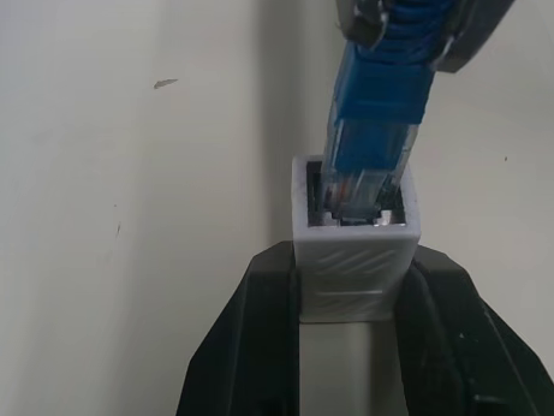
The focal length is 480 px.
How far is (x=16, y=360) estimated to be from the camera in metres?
0.101

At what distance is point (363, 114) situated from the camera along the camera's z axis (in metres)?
0.064

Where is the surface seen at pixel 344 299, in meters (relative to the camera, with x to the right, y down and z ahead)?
(0.013, 0.017, 0.089)

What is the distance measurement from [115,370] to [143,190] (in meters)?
0.043

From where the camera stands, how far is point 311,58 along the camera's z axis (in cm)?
13.9

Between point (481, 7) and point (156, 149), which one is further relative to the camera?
point (156, 149)

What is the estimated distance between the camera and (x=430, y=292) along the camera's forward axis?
0.238ft

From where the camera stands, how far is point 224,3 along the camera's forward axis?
15.3 centimetres

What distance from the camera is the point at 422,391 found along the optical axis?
0.233 ft

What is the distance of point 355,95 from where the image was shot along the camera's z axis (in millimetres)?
63

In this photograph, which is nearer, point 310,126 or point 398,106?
point 398,106

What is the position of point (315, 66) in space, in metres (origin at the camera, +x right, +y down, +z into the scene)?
(0.011, -0.041, 0.137)

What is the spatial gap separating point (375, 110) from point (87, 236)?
8.0 centimetres

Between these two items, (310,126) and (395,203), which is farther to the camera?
(310,126)

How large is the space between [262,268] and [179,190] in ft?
0.155

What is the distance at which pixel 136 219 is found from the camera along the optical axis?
11.6cm

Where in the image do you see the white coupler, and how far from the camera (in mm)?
(356,249), 77 mm

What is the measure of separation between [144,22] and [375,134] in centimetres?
11.1
